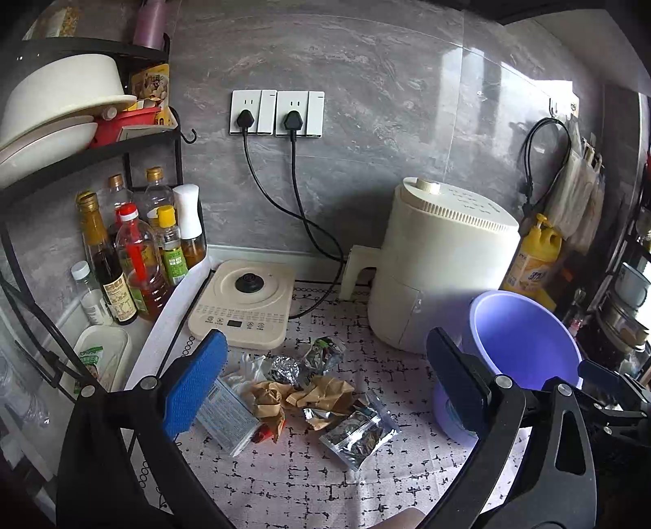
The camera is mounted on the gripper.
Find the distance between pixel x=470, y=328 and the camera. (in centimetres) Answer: 23.0 centimetres.
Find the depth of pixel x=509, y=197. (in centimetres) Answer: 46.9 centimetres.
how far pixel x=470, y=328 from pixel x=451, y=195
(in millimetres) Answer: 217 millimetres.
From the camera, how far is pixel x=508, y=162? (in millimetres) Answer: 427 millimetres.
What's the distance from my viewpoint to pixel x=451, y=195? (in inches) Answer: 13.7 inches.
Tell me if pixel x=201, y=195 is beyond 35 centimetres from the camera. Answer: Yes.
